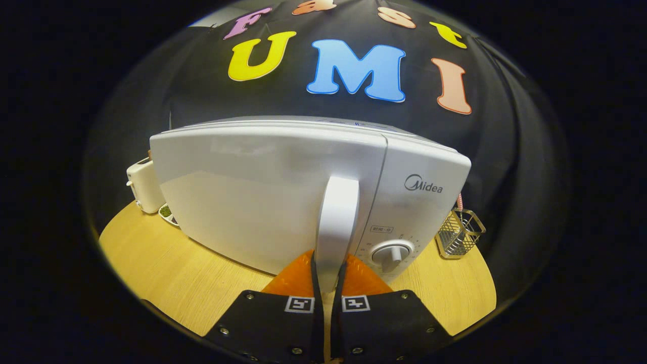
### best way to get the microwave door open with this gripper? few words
Grip the vertical handle and pull outward.

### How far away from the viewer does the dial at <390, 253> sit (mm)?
130 millimetres

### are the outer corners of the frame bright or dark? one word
Dark

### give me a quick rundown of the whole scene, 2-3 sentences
A white Midea microwave sits on a light wood table, with a white appliance partly visible to its left and a metal mesh holder to its right. Colorful letters reading "Fast UMI" are on a black backdrop behind it. Two black and orange gripper fingers with square markers reach in from the bottom of the fisheye view.

